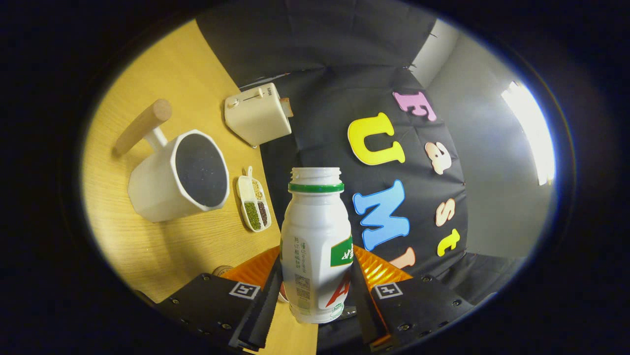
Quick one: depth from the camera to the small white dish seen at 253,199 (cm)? Looks like 36.3 cm.
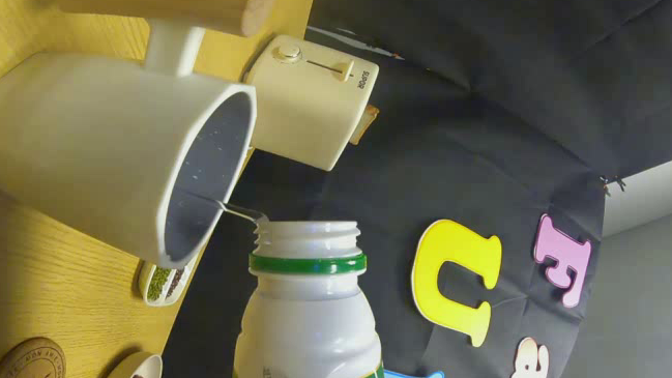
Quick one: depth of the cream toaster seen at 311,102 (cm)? Looks like 39.1 cm.
